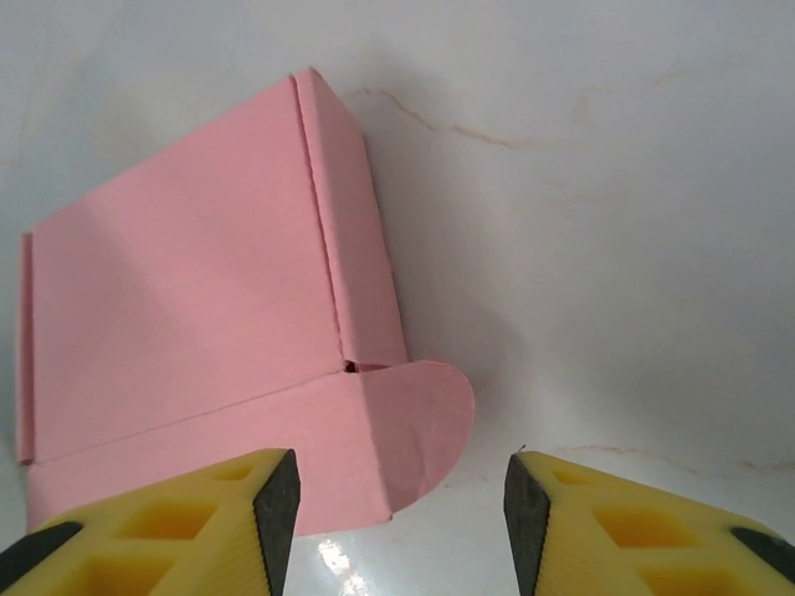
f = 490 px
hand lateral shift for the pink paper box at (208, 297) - 2.5 inches to the left
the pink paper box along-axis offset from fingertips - 2.8 inches
